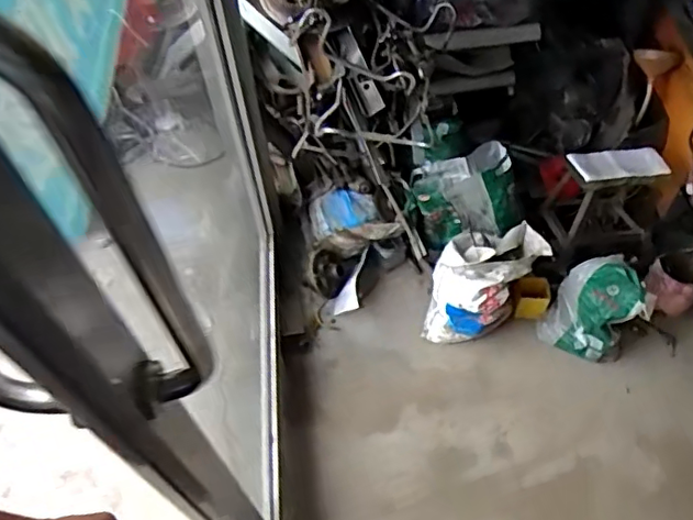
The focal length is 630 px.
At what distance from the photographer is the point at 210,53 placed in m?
1.404

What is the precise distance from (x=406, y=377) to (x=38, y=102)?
124.1 cm

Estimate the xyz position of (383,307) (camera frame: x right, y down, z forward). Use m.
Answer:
(0.104, 0.120, 1.578)

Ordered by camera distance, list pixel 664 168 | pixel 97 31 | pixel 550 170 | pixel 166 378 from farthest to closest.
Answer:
1. pixel 550 170
2. pixel 664 168
3. pixel 97 31
4. pixel 166 378

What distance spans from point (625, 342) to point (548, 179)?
18.53 inches

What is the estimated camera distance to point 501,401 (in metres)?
1.431

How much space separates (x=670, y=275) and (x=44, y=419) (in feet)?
4.768

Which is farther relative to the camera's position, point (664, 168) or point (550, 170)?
point (550, 170)

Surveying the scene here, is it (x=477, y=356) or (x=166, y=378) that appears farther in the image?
(x=477, y=356)

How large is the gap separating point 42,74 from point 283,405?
4.005 feet

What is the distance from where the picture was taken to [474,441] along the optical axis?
1.395m

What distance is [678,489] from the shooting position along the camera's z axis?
1275mm

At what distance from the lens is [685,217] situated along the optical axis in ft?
5.095

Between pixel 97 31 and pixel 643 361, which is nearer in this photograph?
pixel 97 31

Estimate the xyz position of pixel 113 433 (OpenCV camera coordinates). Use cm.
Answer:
(-18.4, 14.6, 57.3)

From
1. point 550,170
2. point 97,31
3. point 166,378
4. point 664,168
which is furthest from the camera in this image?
point 550,170

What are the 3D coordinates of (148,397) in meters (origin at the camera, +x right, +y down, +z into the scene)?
(-0.151, 0.112, 0.550)

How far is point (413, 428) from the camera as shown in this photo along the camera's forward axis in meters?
1.421

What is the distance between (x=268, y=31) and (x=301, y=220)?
0.453m

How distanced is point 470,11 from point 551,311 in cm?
71.2

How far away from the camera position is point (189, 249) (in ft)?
5.425

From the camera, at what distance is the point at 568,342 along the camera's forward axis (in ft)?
4.790

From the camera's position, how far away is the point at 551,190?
1558mm
